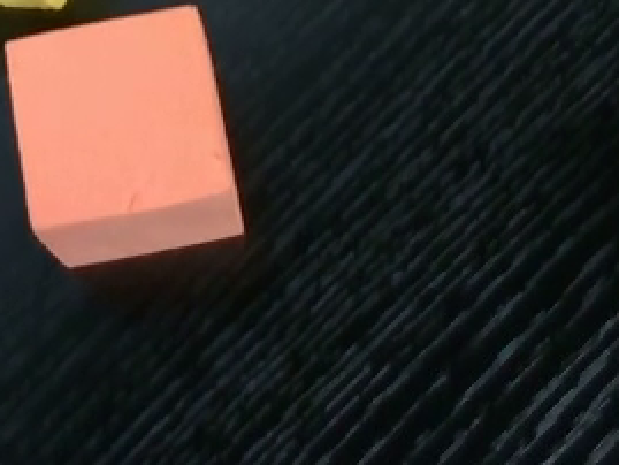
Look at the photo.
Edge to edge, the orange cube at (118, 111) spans 3.5 cm.
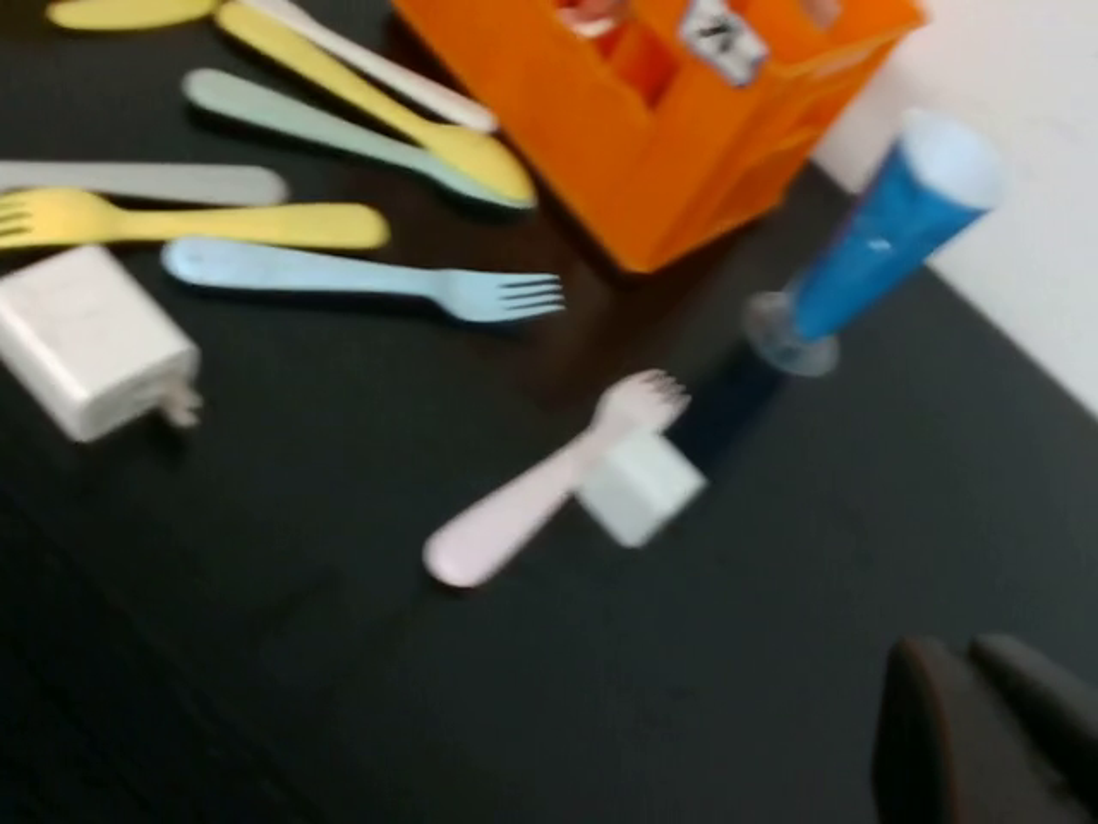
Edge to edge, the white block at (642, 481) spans 4.1 cm.
